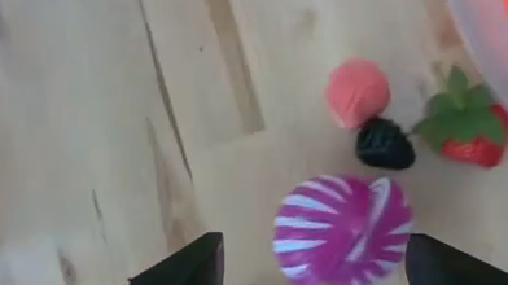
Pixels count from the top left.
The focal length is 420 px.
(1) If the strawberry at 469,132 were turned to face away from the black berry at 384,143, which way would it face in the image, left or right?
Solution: right
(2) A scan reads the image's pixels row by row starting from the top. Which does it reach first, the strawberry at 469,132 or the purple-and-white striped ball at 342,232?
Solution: the strawberry
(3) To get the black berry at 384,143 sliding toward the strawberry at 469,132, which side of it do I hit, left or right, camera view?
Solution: left
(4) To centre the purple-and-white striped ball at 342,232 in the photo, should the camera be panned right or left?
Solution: right
